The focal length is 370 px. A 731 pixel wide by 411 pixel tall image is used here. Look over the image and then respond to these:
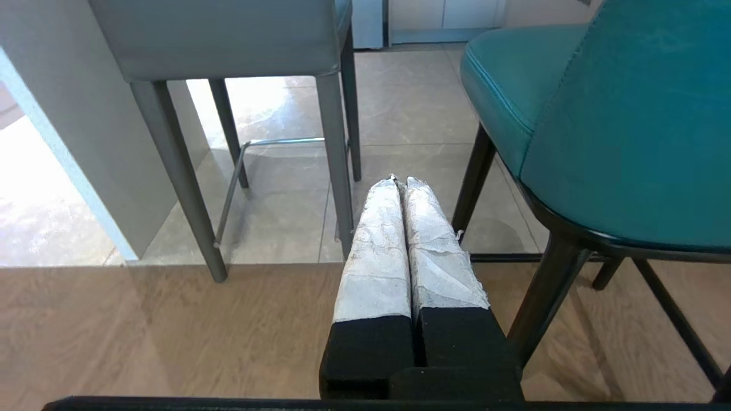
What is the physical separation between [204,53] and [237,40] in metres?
0.064

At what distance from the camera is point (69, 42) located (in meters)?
0.828

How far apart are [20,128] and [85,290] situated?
1273 millimetres

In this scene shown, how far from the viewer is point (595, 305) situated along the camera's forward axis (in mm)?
893

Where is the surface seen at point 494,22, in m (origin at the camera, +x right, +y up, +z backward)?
(0.817, 1.172, -2.321)

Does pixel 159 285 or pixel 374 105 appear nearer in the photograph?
pixel 159 285

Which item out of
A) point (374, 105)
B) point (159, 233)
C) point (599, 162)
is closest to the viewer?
point (599, 162)

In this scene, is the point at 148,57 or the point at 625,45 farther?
the point at 148,57

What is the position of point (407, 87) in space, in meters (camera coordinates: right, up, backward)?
(0.221, 0.627, -1.911)

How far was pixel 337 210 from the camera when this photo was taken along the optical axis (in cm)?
86.3

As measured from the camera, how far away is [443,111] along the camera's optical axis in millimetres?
1700

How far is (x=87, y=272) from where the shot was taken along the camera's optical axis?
3.382ft

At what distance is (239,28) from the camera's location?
0.599m

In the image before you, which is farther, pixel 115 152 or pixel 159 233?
pixel 159 233

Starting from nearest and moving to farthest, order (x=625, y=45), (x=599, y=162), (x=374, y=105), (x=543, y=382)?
(x=625, y=45), (x=599, y=162), (x=543, y=382), (x=374, y=105)

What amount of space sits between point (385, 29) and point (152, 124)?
1.955 meters

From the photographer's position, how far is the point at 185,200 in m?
0.811

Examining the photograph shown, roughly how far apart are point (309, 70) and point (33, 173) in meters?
1.426

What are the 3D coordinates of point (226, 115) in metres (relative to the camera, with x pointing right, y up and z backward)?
(-0.423, 0.284, -1.133)

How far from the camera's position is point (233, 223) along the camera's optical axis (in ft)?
3.824

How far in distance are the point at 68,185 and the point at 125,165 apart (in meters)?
0.572

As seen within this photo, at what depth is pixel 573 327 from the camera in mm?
852

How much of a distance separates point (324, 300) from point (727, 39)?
2.852 ft
